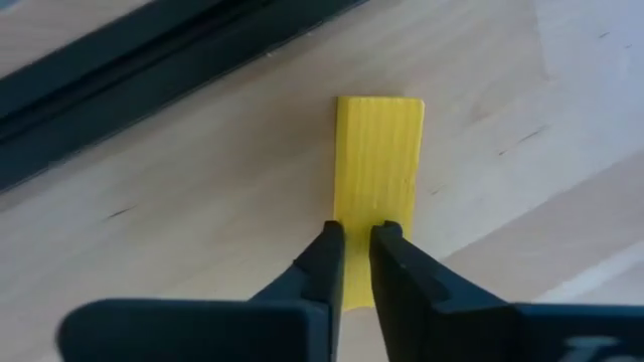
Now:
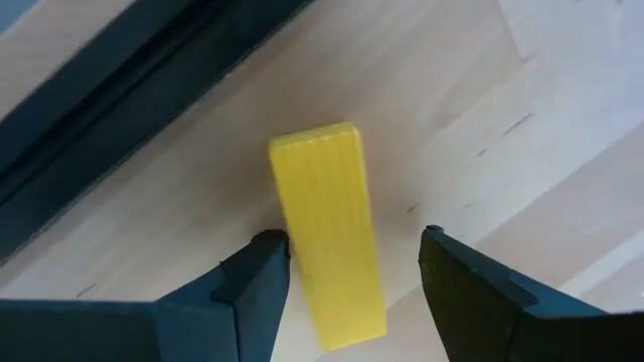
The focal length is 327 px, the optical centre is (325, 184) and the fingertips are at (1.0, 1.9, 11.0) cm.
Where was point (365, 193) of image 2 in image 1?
[416, 162]
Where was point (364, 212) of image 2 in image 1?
[411, 179]
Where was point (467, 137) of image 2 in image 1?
[491, 136]
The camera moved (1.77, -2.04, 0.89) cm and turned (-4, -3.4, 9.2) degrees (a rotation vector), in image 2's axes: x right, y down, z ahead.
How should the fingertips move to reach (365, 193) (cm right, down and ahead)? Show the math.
In image 1: (416, 162)
Lens distortion: small
With the camera's turn undone = (416, 162) rotated by (4, 3.4, -9.2) degrees = (431, 122)
Parallax in y = 122 - 193 = -71 px
Pixels from centre = 122 - 184 = -62 px
Depth = (focal length * move down - pixels from centre * move ahead) / parallax = (327 * (-2.04) - (-62) * 0.89) / (-71) = (-667.08 - (-55.18)) / (-71) = -611.9 / (-71) = 8.6 cm
Right of the camera = (x - centre x) * depth / focal length = (365 - 325) * 8.6 / 327 = 1.1 cm
Down from the camera = (y - centre y) * depth / focal length = (193 - 184) * 8.6 / 327 = 0.2 cm
From the fingertips = (right, down, depth) - fingertips = (1.1, 0.2, 8.6) - (1.0, 1.9, 11.0) = (0.1, -1.7, -2.4) cm
Between the fingers? no
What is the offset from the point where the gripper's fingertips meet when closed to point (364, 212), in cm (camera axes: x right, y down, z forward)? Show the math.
In image 1: (411, 179)
Lens distortion: small
With the camera's turn undone = (411, 179) rotated by (4, 3.4, -9.2) degrees = (429, 140)
Parallax in y = 140 - 212 = -72 px
Pixels from centre = 140 - 184 = -44 px
Depth = (focal length * move down - pixels from centre * move ahead) / parallax = (327 * (-2.04) - (-44) * 0.89) / (-72) = (-667.08 - (-39.16)) / (-72) = -627.92 / (-72) = 8.7 cm
Right of the camera = (x - centre x) * depth / focal length = (364 - 325) * 8.7 / 327 = 1.0 cm
Down from the camera = (y - centre y) * depth / focal length = (212 - 184) * 8.7 / 327 = 0.7 cm
From the fingertips = (right, down, depth) - fingertips = (1.0, 0.7, 8.7) - (1.0, 1.9, 11.0) = (0.0, -1.2, -2.3) cm
Between the fingers? no
